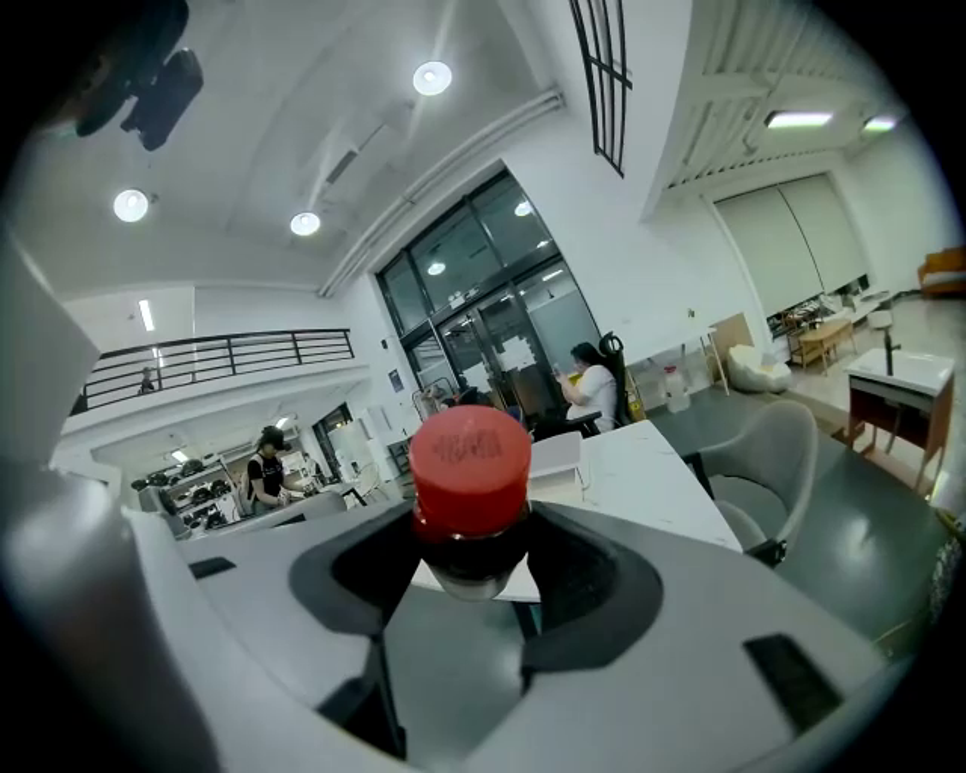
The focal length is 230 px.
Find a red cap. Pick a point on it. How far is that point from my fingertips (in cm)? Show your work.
Where the fingertips would meet: at (464, 499), depth ≈ 10.7 cm
Red cap: at (470, 473), depth ≈ 9.8 cm
Forward = object depth - fingertip depth = 9.8 - 10.7 = -0.9 cm
Right of the fingertips ≈ 0.3 cm
Down from the fingertips ≈ -1.7 cm
Total distance = √(forward² + right² + down²) = √((-0.9)² + 0.3² + (-1.7)²) = 1.9 cm
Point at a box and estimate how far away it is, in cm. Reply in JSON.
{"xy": [563, 456], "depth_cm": 64.6}
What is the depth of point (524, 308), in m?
3.457
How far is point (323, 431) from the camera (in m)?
6.263
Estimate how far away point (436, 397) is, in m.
3.951
